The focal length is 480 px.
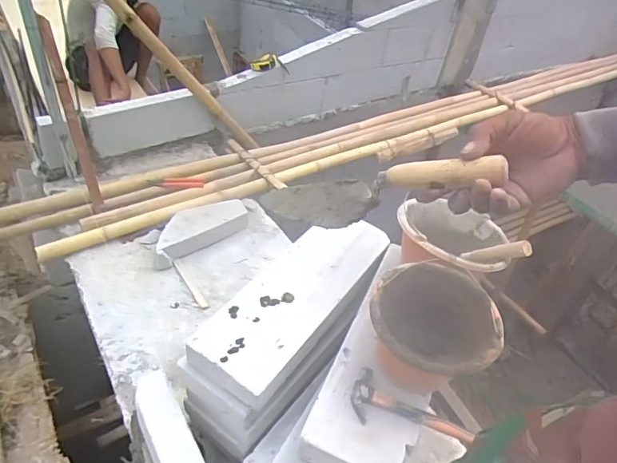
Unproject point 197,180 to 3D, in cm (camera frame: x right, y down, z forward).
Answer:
(-44.8, -20.5, 192.5)

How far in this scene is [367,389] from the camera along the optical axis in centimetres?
93.1

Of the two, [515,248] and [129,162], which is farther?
[129,162]

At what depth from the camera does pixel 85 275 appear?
158.1 cm

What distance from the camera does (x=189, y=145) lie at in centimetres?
217.2

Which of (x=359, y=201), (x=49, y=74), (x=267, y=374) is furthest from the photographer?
(x=49, y=74)

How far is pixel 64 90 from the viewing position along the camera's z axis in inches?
62.53

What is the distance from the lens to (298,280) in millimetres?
1168

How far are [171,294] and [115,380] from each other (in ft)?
1.09

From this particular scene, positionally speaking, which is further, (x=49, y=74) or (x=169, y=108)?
(x=169, y=108)

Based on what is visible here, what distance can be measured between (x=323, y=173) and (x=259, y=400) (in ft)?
4.44

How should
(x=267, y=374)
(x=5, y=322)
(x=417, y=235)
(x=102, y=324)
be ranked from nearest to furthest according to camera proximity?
(x=267, y=374), (x=417, y=235), (x=102, y=324), (x=5, y=322)

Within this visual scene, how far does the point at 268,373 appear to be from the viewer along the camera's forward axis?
962 mm

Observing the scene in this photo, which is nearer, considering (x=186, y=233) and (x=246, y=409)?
(x=246, y=409)

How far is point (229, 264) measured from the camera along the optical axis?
1704mm

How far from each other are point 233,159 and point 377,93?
1.11 metres

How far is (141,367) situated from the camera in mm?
1350

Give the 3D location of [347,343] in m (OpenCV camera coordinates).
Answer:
(0.084, 0.244, 1.034)

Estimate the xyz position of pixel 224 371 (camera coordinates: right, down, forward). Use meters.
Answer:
(-0.170, 0.283, 0.960)

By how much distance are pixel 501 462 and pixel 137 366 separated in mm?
1069

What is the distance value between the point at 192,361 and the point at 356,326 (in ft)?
1.21

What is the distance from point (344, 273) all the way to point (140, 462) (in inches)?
26.52

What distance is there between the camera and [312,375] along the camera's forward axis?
46.70 inches
